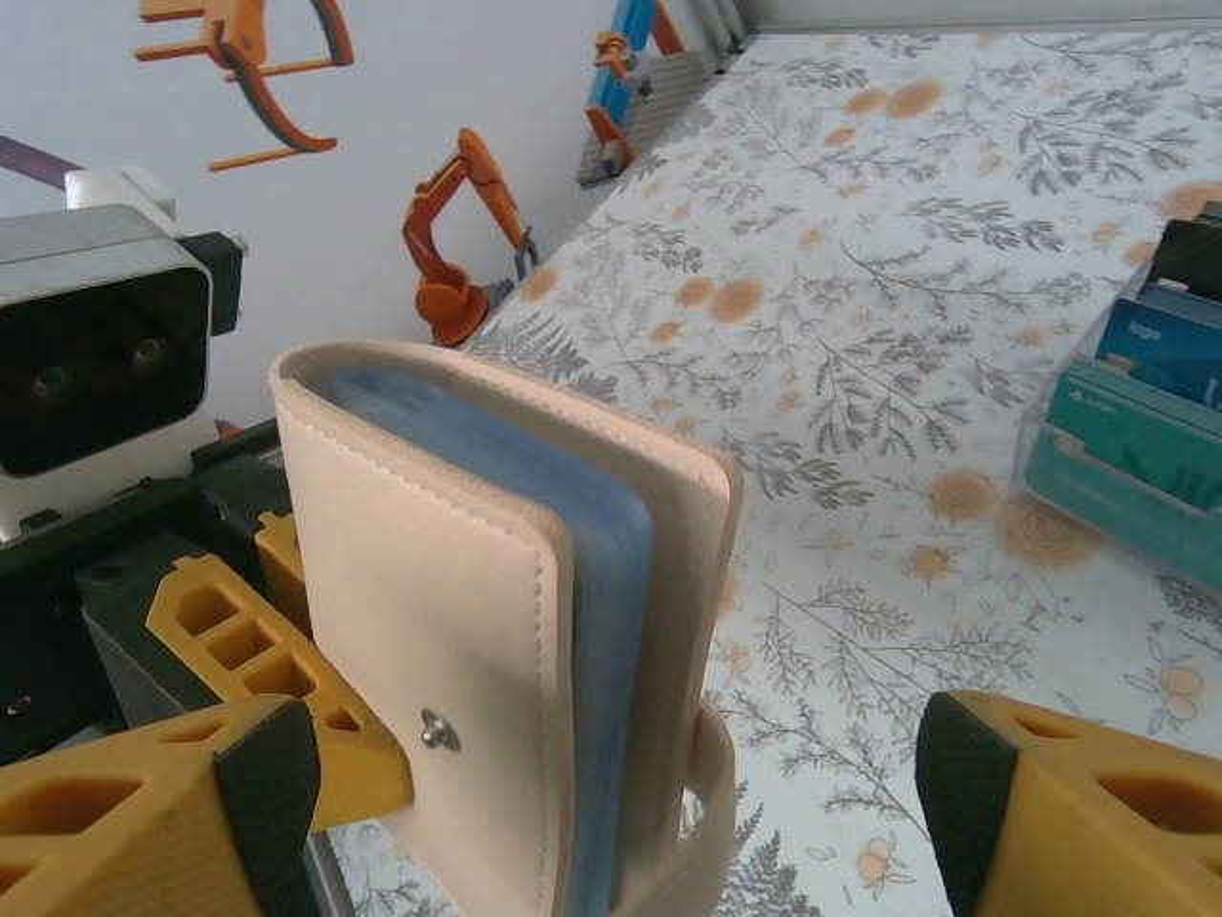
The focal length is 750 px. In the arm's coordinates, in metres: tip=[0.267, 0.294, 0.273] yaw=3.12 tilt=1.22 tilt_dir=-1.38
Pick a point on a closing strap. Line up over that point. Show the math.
Closing strap: pixel (684, 887)
Spot straight below the gripper: (729, 802)
Error right in the picture ≈ -0.013 m
Error up in the picture ≈ -0.009 m
Picture right, in the arm's axes = (cos(yaw), sin(yaw)) = (cos(3.12), sin(3.12)) = (-1.000, 0.022)
Picture up, in the arm's axes = (-sin(yaw), cos(yaw)) = (-0.022, -1.000)
Move = error right * picture right + error up * picture up = -0.013 * (-1.000, 0.022) + (-0.009) * (-0.022, -1.000) = (0.013, 0.009) m
Goal = tip + move = (0.267, 0.294) + (0.013, 0.009) = (0.280, 0.303) m
Distance to move = sqrt(0.013^2 + 0.009^2) = 0.016 m
Lined up to begin with (within 0.02 m)? 0.016 < 0.02, so yes
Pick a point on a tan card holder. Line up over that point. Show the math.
Tan card holder: pixel (440, 574)
Spot straight below the gripper: (729, 802)
Error right in the picture ≈ -0.020 m
Error up in the picture ≈ 0.023 m
Picture right, in the arm's axes = (cos(yaw), sin(yaw)) = (cos(3.12), sin(3.12)) = (-1.000, 0.022)
Picture up, in the arm's axes = (-sin(yaw), cos(yaw)) = (-0.022, -1.000)
Move = error right * picture right + error up * picture up = -0.020 * (-1.000, 0.022) + 0.023 * (-0.022, -1.000) = (0.019, -0.023) m
Goal = tip + move = (0.267, 0.294) + (0.019, -0.023) = (0.286, 0.271) m
Distance to move = sqrt(0.019^2 + (-0.023)^2) = 0.030 m
Lined up to begin with (within 0.02 m)? 0.030 >= 0.02, so no
